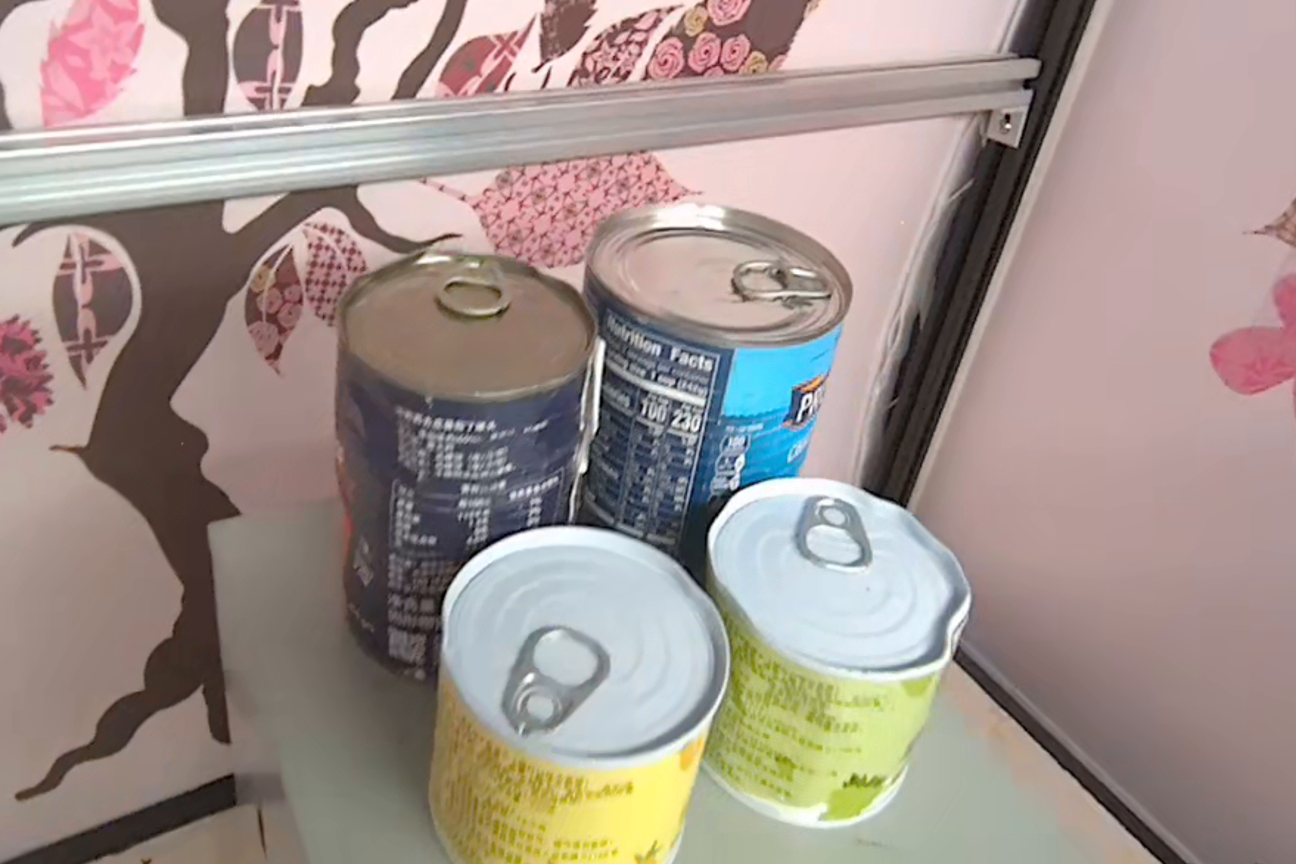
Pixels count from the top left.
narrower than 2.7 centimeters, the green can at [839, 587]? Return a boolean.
False
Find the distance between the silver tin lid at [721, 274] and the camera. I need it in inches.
Estimated at 12 inches.
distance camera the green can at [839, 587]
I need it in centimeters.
28 centimeters from the camera.
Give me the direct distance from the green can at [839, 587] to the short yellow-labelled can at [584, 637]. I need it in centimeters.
I get 8 centimeters.
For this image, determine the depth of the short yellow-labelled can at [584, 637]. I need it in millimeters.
256 millimeters, roughly.
